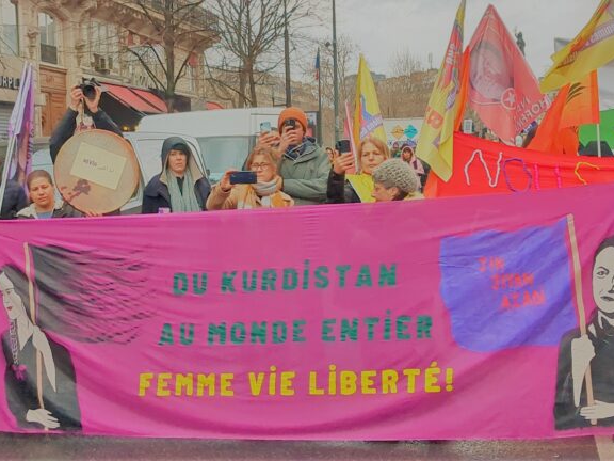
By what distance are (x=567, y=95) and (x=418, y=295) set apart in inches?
164

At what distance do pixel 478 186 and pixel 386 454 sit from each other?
10.4ft

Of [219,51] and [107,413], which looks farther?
[219,51]

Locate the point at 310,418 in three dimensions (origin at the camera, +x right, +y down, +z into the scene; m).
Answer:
(0.02, 0.99, 3.95)

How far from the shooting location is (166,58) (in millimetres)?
21097

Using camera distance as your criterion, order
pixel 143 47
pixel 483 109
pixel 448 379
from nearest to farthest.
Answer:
1. pixel 448 379
2. pixel 483 109
3. pixel 143 47

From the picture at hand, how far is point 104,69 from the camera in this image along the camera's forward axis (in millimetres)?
30052

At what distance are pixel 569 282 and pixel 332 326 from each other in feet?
4.11

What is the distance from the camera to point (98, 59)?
29878mm

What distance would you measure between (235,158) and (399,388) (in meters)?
8.50

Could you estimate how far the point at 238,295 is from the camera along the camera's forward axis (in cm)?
409

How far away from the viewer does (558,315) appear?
12.7 feet

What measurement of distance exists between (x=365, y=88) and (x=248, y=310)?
5.09 metres

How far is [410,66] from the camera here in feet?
211

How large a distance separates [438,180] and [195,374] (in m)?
2.97

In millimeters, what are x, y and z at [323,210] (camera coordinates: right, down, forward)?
(90, -108, 4079)

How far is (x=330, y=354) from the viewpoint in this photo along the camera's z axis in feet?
13.0

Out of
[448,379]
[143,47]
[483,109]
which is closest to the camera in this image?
[448,379]

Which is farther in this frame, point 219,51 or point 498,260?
point 219,51

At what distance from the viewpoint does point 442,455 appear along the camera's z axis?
3982mm

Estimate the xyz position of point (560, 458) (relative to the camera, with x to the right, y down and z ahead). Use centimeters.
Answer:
(129, 116, 383)

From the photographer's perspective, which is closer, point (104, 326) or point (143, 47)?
point (104, 326)

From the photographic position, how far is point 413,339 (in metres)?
3.93
